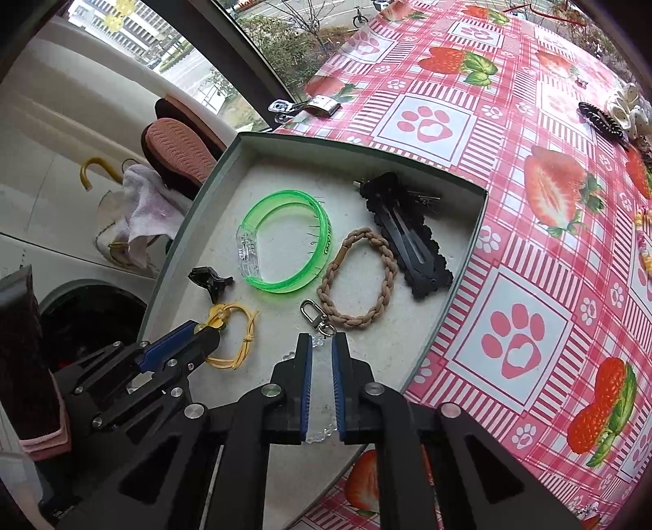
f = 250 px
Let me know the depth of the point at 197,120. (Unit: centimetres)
Roughly 41.0 cm from the viewpoint.

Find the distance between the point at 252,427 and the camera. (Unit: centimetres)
6.2 cm.

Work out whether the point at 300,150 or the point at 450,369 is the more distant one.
The point at 300,150 is the farther one.

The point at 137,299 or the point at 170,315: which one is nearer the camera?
I'd say the point at 170,315.

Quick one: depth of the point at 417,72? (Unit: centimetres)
17.9 cm, roughly.

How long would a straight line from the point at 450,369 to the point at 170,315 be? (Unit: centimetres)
24.6 cm or so.

